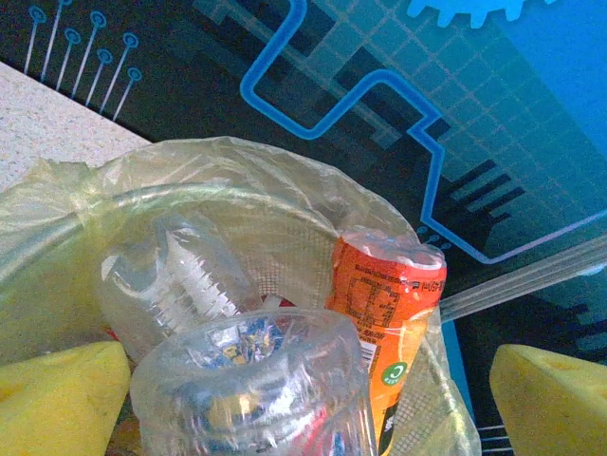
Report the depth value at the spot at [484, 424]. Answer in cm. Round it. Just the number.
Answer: 71
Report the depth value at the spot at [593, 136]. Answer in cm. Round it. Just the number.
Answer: 50
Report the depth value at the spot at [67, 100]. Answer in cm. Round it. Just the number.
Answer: 48
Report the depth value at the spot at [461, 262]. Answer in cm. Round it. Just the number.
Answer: 75
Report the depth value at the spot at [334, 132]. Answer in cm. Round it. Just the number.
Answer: 52
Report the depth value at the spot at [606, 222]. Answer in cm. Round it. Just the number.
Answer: 64
